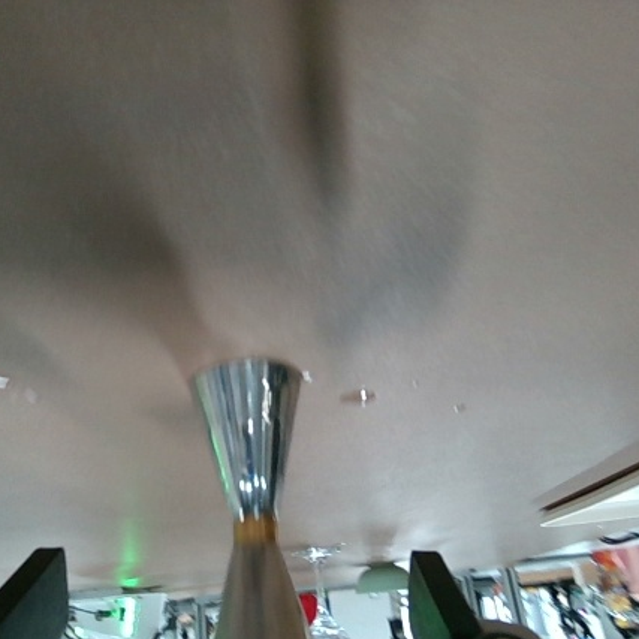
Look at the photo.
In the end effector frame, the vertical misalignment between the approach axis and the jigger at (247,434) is 37 mm up.
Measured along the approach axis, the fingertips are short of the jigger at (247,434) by 31 mm.
